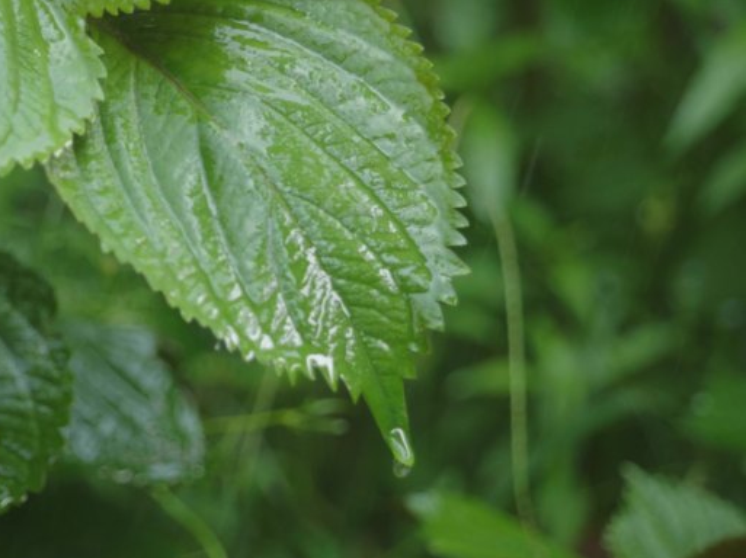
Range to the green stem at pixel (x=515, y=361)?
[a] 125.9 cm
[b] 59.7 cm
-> b
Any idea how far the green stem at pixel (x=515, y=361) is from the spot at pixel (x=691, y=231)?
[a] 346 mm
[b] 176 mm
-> b
